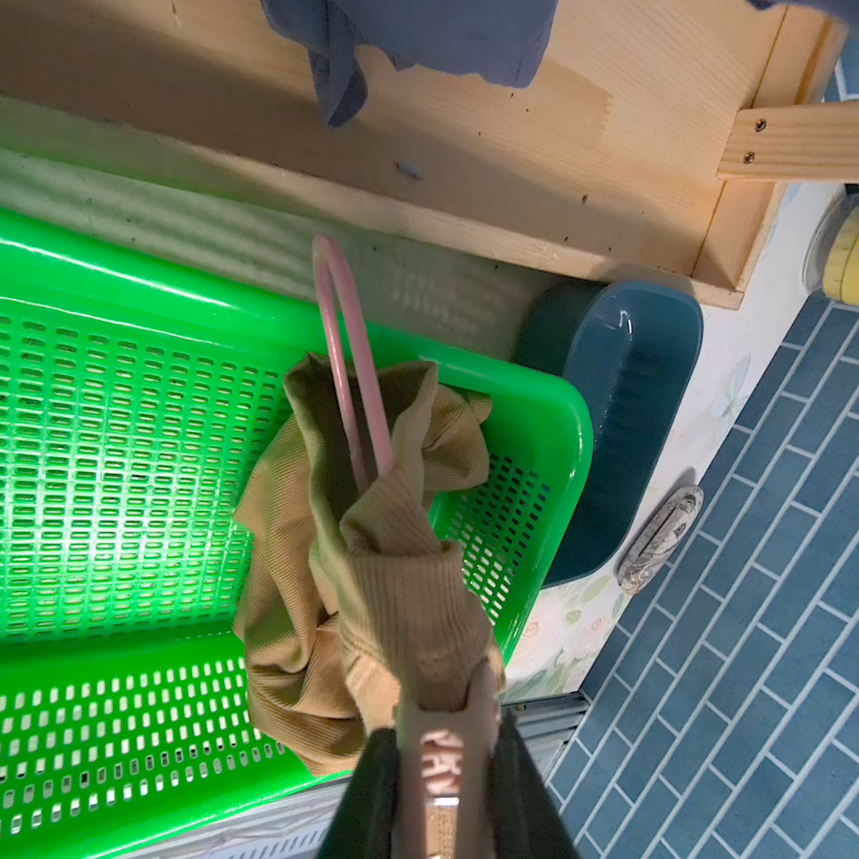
**Before grasping the green basket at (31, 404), what lateral and vertical alignment move is needed?**
Left: 19.2 cm, up: 0.9 cm

